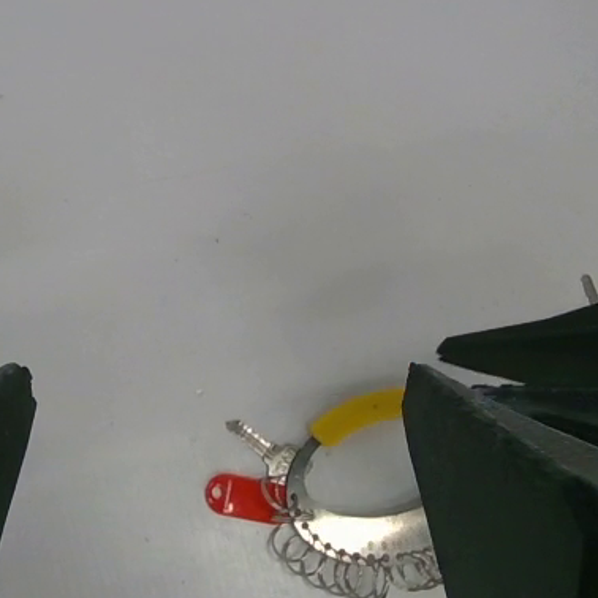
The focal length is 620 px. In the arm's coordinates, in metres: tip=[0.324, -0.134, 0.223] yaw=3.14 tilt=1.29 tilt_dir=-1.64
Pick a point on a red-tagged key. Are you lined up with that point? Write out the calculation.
Red-tagged key: pixel (234, 495)
Spot straight below the gripper: (146, 481)
Error right in the picture: about 0.049 m
Error up in the picture: about -0.006 m
Picture right, in the arm's axes = (cos(yaw), sin(yaw)) = (cos(3.14), sin(3.14)) = (-1.000, 0.002)
Picture up, in the arm's axes = (-sin(yaw), cos(yaw)) = (-0.002, -1.000)
Move = error right * picture right + error up * picture up = 0.049 * (-1.000, 0.002) + (-0.006) * (-0.002, -1.000) = (-0.049, 0.006) m
New position = tip + move = (0.324, -0.134) + (-0.049, 0.006) = (0.275, -0.128) m
Distance to move = sqrt((-0.049)^2 + 0.006^2) = 0.049 m
Lined up (within 0.02 m)? 0.049 >= 0.02, so no
